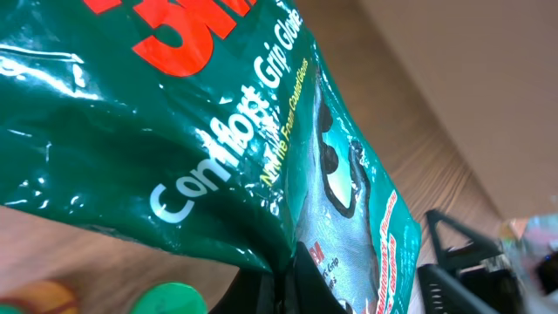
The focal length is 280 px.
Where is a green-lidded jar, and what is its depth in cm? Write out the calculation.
Position in the image: (171, 297)
Endpoints: (139, 297), (201, 297)
Size in the image = 201 − 139 = 62 px
Actual size ≈ 5.3 cm
Distance = focal length × actual size / size in the image = 280 × 5.3 / 62 = 23.9 cm
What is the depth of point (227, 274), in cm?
36.3
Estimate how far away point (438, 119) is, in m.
0.797
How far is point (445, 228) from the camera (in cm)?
35.5
